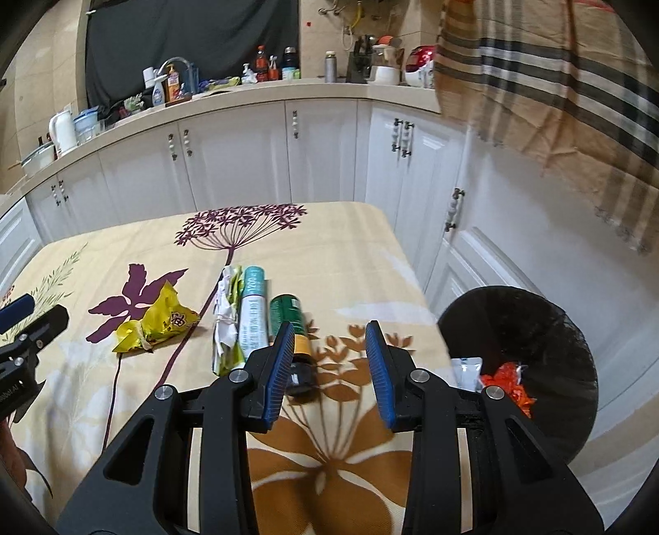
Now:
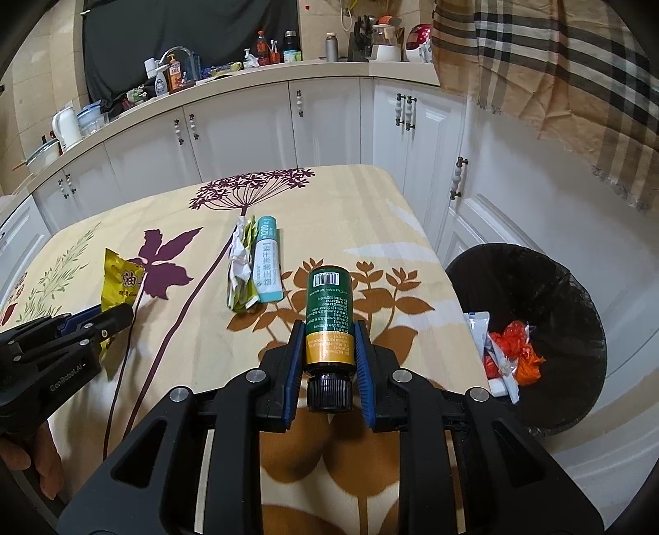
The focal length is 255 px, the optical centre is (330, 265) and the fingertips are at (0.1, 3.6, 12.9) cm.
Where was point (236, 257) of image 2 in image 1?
[221, 316]
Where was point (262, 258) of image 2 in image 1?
[249, 318]
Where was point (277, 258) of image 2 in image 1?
[264, 318]
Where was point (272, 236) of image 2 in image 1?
[259, 291]
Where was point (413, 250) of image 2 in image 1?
[408, 312]
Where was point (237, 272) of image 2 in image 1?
[222, 334]
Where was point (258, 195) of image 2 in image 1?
[247, 235]
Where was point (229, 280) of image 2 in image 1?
[214, 343]
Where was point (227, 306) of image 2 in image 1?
[213, 370]
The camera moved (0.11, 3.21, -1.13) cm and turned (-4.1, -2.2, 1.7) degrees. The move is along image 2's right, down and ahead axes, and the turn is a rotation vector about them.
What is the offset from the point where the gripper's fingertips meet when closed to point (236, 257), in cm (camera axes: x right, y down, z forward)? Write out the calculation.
Same point in image 1: (221, 316)
Lens distortion: too large to triangulate
Depth by eye ≈ 18.3 cm
Right of the camera ≈ -7.1 cm
Down from the camera ≈ -0.6 cm
From the fingertips = (right, down, depth) - fingertips = (-7.1, -0.6, 18.3) - (0.1, 3.6, 12.9) = (-7.2, -4.2, 5.4) cm
Would closing now pinch that exact spot? no
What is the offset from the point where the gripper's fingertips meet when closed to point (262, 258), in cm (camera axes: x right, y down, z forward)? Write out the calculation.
Same point in image 1: (249, 318)
Lens distortion: small
Without the rotation = (249, 318) rotated by (4.1, 2.2, -1.7) degrees = (262, 301)
Shift in y = 301 - 258 = 43 px
Pixels from centre = 301 - 265 = 36 px
Depth = (focal length · move down - pixels from centre · move ahead) / shift = (255 · 3.21 - 36 · (-1.13)) / 43 = (818.55 - (-40.68)) / 43 = 859.23 / 43 = 20.0 cm
Right of the camera ≈ -5.5 cm
Down from the camera ≈ -0.6 cm
From the fingertips = (right, down, depth) - fingertips = (-5.5, -0.6, 20.0) - (0.1, 3.6, 12.9) = (-5.6, -4.2, 7.1) cm
Would closing now pinch that exact spot? no
